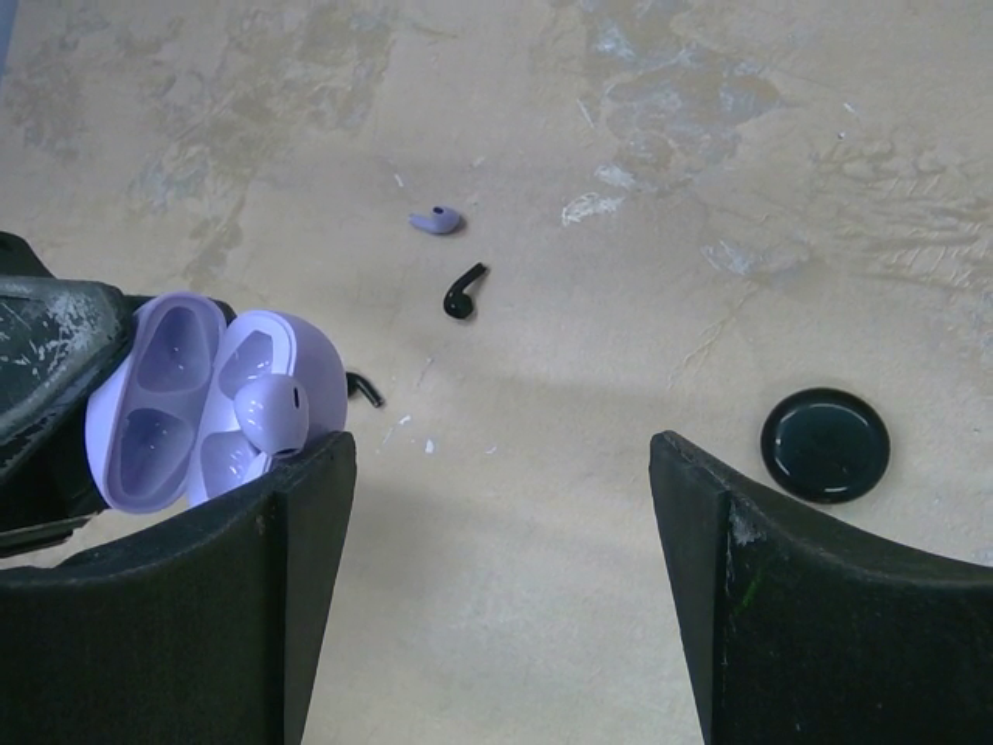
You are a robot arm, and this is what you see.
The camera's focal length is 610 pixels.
between the lavender charging case at (163, 433) and the lavender earbud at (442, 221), the one closer to the fingertips is the lavender charging case.
Judged by distance to the camera, the black round puck versus the lavender charging case at (163, 433) is farther.
In this picture, the black round puck is positioned, with respect to the lavender charging case at (163, 433), to the right.
